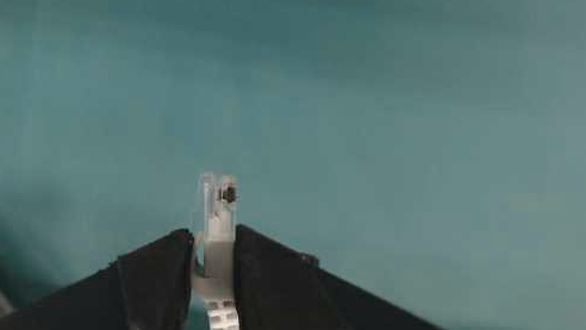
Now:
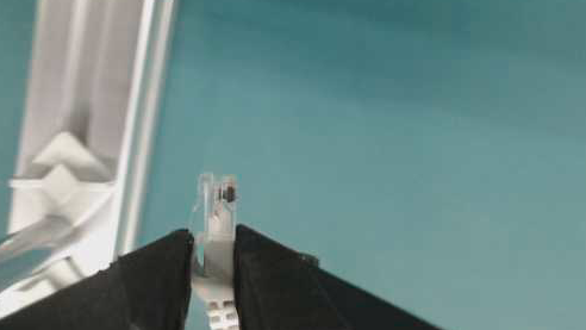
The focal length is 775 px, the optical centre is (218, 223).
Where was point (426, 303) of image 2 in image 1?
[261, 142]
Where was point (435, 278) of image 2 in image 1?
[267, 116]
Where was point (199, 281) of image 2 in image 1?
moved
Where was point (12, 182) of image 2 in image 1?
out of view
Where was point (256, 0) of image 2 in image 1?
out of view
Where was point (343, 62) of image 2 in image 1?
out of view
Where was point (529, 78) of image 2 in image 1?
out of view
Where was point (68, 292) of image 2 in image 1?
on the gripper
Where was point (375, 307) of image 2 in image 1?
on the gripper
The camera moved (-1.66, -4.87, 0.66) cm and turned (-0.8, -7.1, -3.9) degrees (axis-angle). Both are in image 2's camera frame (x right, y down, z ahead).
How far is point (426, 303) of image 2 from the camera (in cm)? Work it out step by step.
Same point in image 1: (261, 142)
Lens distortion: small
Corrected for the turn = (261, 142) rotated by (0.8, 7.1, 3.9) degrees = (364, 136)
Shift in y = 136 - 303 = -167 px
Pixels from centre = 136 - 223 = -87 px
Depth = (focal length * move down - pixels from centre * move ahead) / shift = (775 * (-4.87) - (-87) * 0.66) / (-167) = (-3774.25 - (-57.42)) / (-167) = -3716.83 / (-167) = 22.3 cm
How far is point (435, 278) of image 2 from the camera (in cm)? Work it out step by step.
Same point in image 1: (267, 116)
Lens distortion: small
Corrected for the turn = (267, 116) rotated by (0.8, 7.1, 3.9) degrees = (373, 110)
Shift in y = 110 - 278 = -168 px
Pixels from centre = 110 - 223 = -113 px
Depth = (focal length * move down - pixels from centre * move ahead) / shift = (775 * (-4.87) - (-113) * 0.66) / (-168) = (-3774.25 - (-74.58)) / (-168) = -3699.67 / (-168) = 22.0 cm
